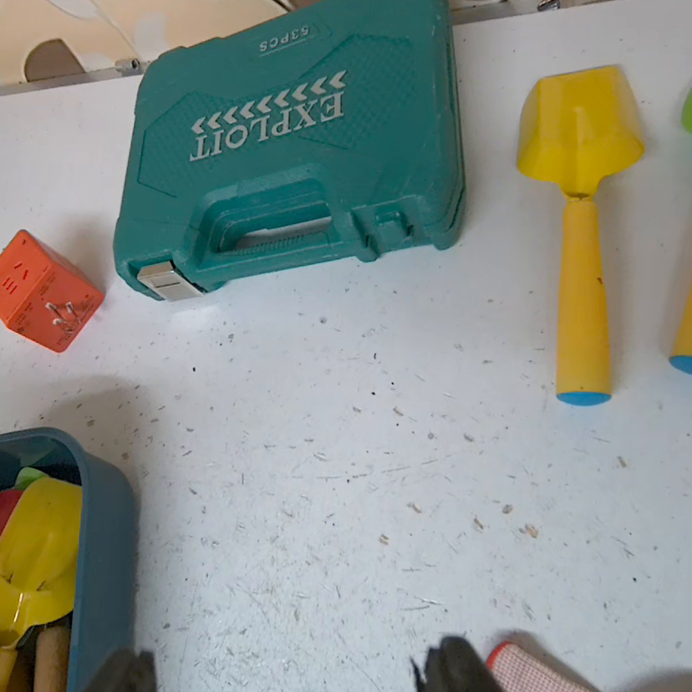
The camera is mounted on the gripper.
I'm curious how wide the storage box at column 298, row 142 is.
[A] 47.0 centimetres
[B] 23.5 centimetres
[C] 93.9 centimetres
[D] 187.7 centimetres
B
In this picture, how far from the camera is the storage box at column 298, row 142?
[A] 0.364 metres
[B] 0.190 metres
A
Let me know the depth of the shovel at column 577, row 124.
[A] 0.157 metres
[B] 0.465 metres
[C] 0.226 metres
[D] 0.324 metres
D
